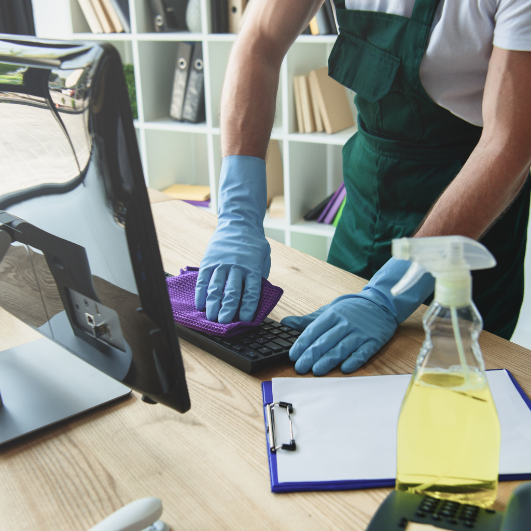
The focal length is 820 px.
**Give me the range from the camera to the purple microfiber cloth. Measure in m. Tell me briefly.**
It's about 1.21 m away.

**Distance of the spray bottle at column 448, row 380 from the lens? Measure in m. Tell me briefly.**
Roughly 0.83 m from the viewpoint.

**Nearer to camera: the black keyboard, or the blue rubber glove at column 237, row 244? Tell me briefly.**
The black keyboard is closest.

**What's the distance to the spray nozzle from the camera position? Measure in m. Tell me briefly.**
About 0.80 m.

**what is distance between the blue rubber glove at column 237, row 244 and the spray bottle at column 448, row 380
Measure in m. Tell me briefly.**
That's roughly 0.61 m.

